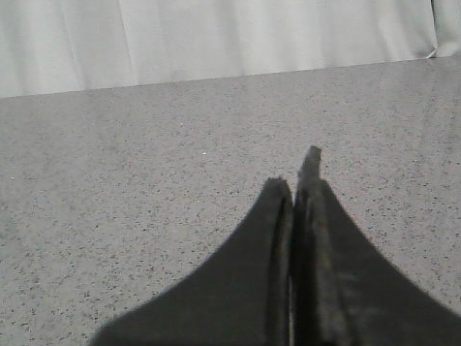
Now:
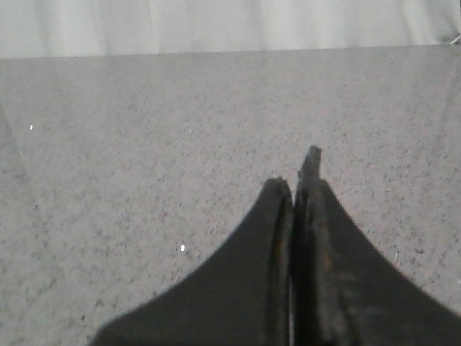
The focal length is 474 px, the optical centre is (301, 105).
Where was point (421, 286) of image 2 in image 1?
hidden
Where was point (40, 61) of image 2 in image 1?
[17, 99]
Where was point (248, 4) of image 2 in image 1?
[225, 30]
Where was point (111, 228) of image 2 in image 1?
[98, 285]
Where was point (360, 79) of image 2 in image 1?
[340, 103]
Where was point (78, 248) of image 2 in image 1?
[66, 310]
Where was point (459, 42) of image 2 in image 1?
[435, 56]
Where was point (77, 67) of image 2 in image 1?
[56, 104]
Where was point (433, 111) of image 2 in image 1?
[412, 134]
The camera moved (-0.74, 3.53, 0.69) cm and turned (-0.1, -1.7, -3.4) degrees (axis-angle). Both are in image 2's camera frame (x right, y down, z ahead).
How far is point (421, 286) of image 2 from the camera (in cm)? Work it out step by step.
Same point in image 1: hidden, so can't triangulate
Depth ≈ 31.0 cm
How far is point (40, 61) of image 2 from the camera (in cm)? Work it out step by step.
Same point in image 1: (17, 99)
Lens distortion: small
Without the rotation = (17, 99) rotated by (0.1, 1.7, 3.4) degrees = (37, 82)
Disparity in y = 82 − 61 = 21 px
Pixels from centre = 82 − 105 = -23 px
Depth = (focal length × move down − pixels from centre × move ahead) / disparity = (474 × 3.53 − (-23) × 0.69) / 21 = (1673.22 − (-15.87)) / 21 = 1689.09 / 21 = 80.4 cm
